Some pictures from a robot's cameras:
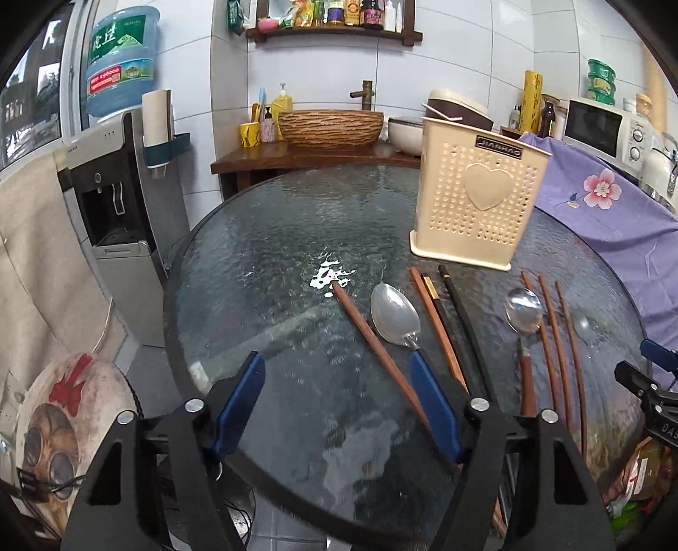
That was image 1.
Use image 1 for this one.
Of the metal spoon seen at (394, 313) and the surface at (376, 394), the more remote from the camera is the metal spoon seen at (394, 313).
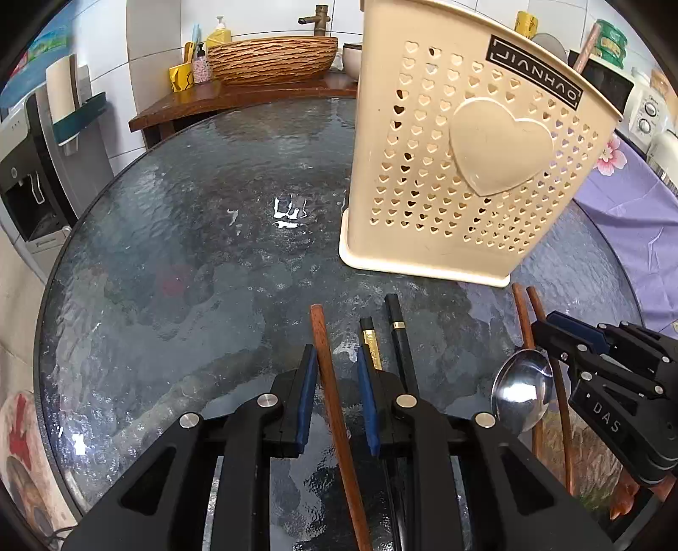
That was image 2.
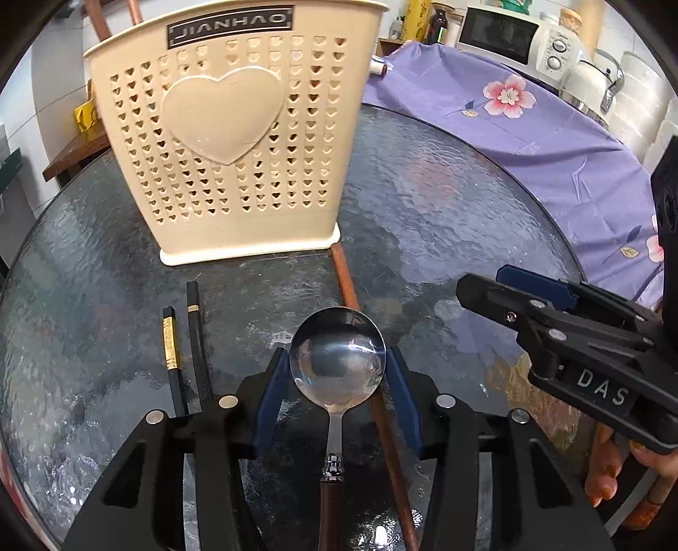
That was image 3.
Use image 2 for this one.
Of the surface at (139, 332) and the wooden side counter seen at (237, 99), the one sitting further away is the wooden side counter seen at (237, 99).
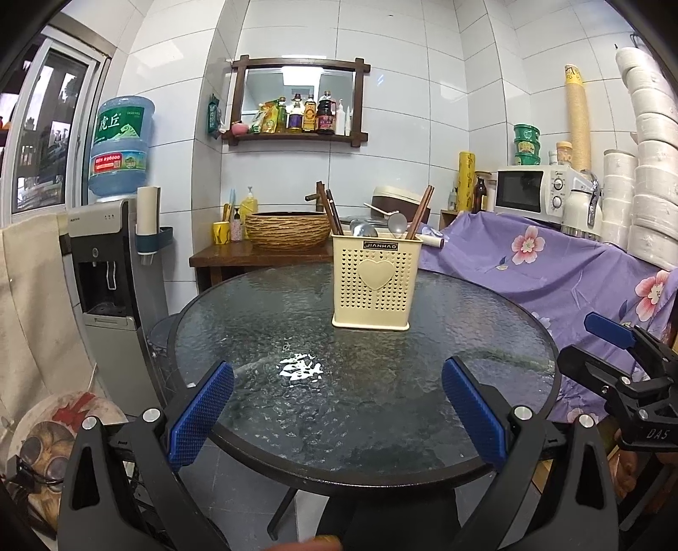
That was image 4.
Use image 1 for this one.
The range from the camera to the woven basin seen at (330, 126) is 0.71 m.
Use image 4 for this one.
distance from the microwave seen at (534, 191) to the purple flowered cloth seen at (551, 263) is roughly 0.38 m
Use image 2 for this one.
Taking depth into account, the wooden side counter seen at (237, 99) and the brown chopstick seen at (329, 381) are 0.67 m apart.
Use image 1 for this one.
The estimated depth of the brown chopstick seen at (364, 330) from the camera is 0.20 m.
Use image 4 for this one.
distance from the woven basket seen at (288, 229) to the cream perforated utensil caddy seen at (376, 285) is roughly 0.64 m
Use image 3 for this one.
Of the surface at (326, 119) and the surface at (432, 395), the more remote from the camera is the surface at (326, 119).
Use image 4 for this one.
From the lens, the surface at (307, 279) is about 0.70 m away.
